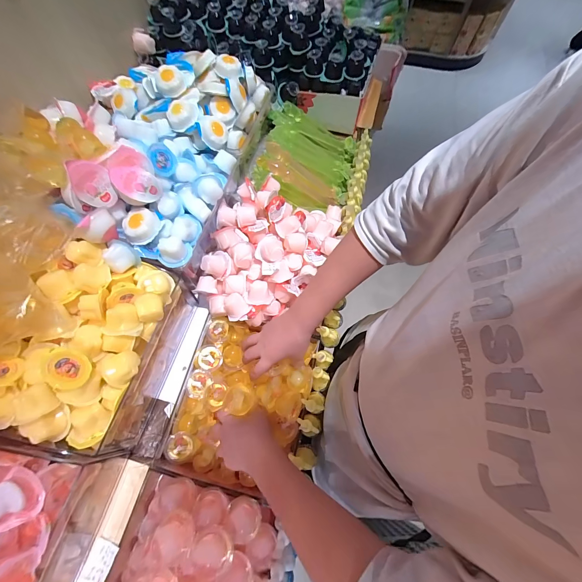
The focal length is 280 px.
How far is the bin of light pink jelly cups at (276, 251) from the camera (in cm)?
62.4
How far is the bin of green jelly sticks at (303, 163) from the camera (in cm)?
77.8
